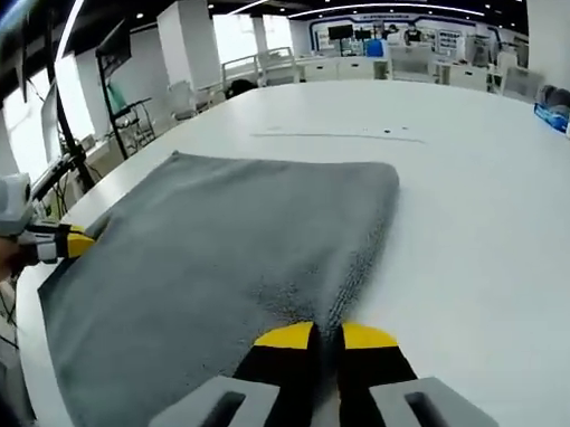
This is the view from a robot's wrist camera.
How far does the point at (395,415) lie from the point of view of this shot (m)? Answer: 0.041 metres
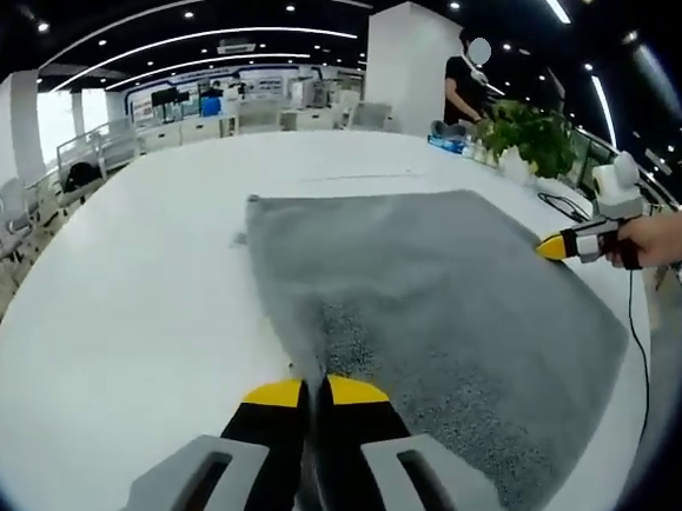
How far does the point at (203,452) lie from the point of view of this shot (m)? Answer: 0.045 metres
